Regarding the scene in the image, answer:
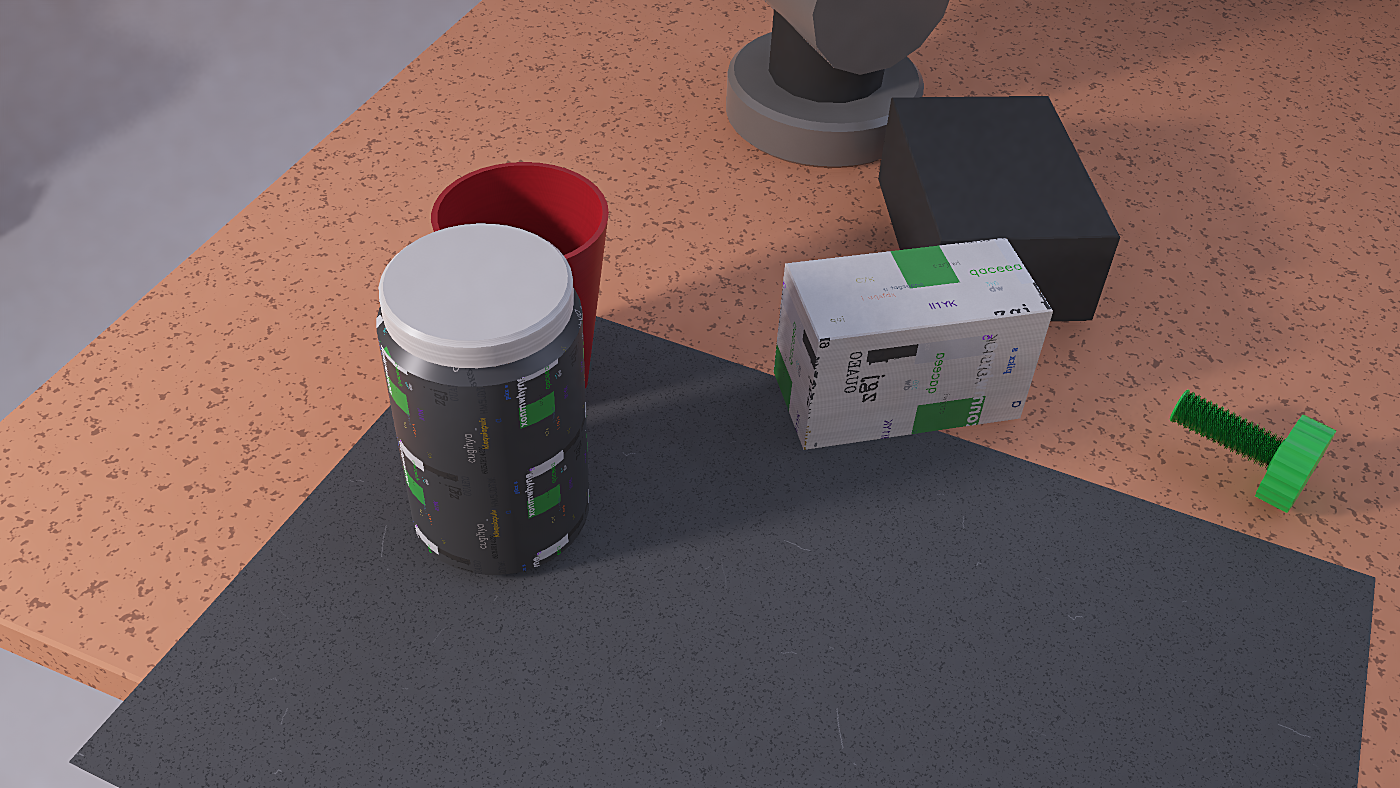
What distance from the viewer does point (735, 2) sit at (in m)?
1.01

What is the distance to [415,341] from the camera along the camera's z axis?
50.5 centimetres

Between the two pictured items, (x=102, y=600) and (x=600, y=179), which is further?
(x=600, y=179)

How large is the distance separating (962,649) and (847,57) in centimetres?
39.6

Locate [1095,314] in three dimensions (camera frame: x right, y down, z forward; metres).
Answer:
(0.236, -0.047, 0.758)

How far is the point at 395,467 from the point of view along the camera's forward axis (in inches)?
25.63

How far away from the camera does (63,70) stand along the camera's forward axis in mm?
2255

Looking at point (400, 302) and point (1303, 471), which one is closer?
point (400, 302)

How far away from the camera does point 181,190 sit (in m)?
2.02

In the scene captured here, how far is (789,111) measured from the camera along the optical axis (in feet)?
2.75

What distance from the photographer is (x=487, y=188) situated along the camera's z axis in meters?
0.65

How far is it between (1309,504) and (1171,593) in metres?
0.11

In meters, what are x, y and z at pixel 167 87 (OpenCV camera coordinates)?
(-0.933, -0.537, 2.228)

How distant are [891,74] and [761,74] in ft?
0.30

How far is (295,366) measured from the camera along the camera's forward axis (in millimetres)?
701

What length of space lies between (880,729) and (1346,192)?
0.55 metres

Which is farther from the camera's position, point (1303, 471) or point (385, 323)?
point (1303, 471)
